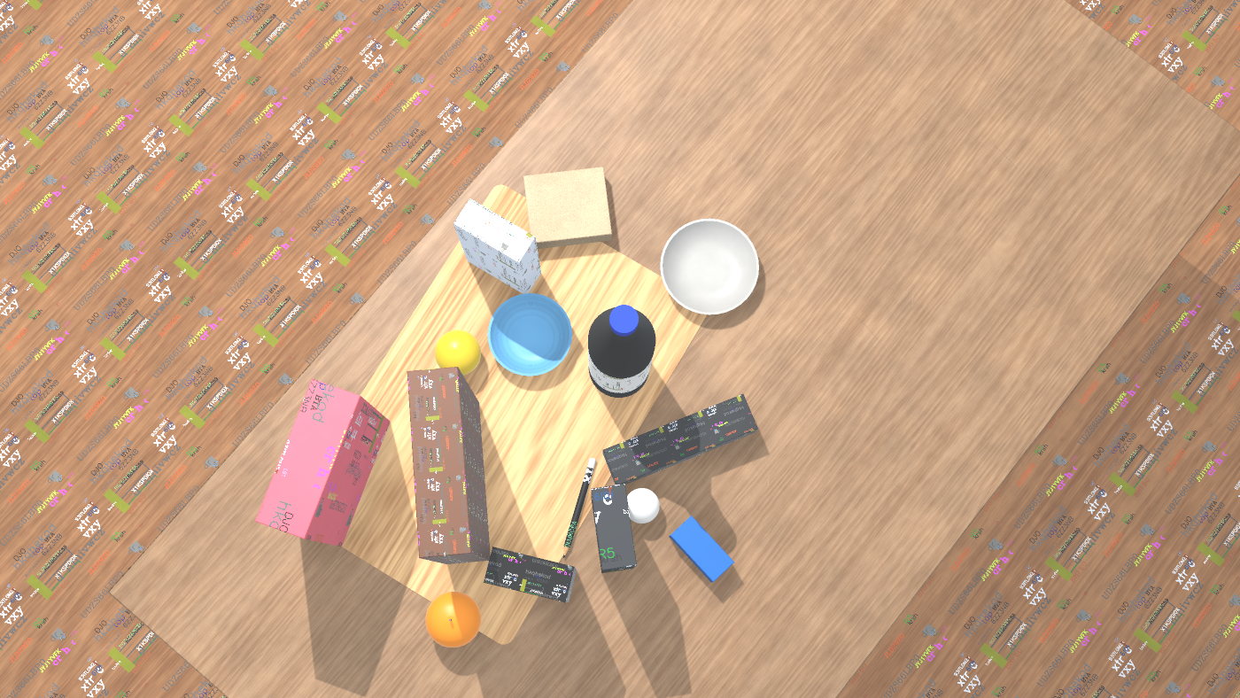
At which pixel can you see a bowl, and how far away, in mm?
[709, 267], 1707 mm

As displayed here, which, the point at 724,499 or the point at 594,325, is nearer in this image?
the point at 594,325

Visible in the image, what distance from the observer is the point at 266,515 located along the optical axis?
1.43 m

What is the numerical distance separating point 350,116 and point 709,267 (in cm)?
106.0

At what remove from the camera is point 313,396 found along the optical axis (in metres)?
1.45

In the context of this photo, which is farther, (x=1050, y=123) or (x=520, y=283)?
(x=1050, y=123)

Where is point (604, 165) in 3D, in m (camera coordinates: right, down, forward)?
(-0.020, -0.236, 1.734)

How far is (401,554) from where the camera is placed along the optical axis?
1639 millimetres

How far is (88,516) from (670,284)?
1.26 meters

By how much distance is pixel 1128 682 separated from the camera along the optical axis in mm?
2344

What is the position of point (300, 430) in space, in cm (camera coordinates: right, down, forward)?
(-34.3, 8.8, 144.7)

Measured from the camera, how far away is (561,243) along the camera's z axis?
5.567ft

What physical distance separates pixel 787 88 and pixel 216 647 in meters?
1.00

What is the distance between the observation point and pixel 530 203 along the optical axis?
1689 millimetres

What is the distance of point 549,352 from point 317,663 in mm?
467

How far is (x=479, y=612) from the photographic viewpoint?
1.59 metres

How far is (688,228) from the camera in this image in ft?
5.57

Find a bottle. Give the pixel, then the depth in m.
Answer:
(620,351), 1.459 m

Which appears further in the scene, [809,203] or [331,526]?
[809,203]
